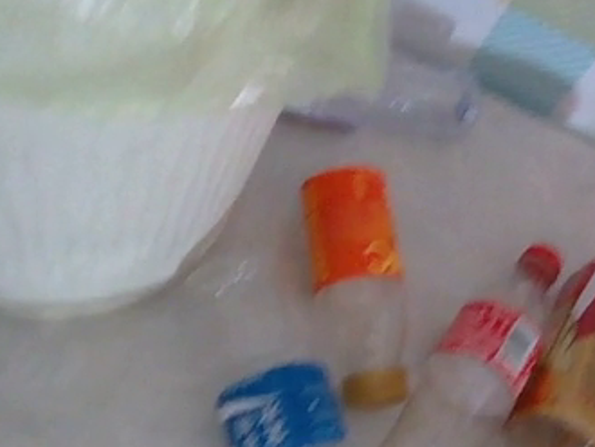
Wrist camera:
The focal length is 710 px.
Suppose you tipped the photo onto its side so its top edge faced right. Which of the red-labelled bottle near (453,419) or the orange-labelled bottle near (354,247) would sit nearer the left edge?
(A) the orange-labelled bottle
(B) the red-labelled bottle
(B) the red-labelled bottle
Suppose someone rolled the red-labelled bottle near (453,419) directly at the orange-labelled bottle near (354,247). Would it head toward the right or left of the photo?
(A) right
(B) left
(B) left
After rotating the image 180 degrees, does the orange-labelled bottle near (354,247) appear to the left of the red-labelled bottle near (453,419)?
(A) yes
(B) no
(B) no
